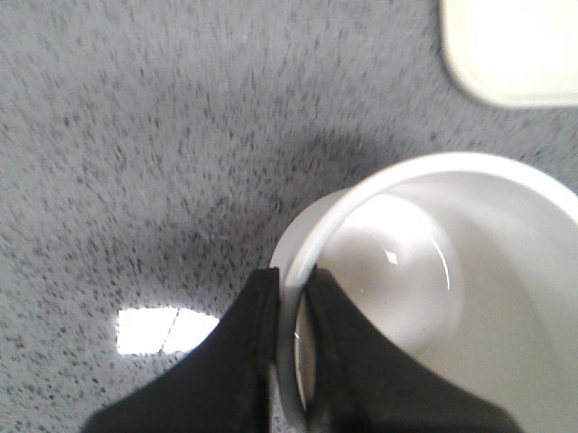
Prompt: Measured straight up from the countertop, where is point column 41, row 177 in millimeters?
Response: 0

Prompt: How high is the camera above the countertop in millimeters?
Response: 219

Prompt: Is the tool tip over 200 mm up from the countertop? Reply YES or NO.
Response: NO.

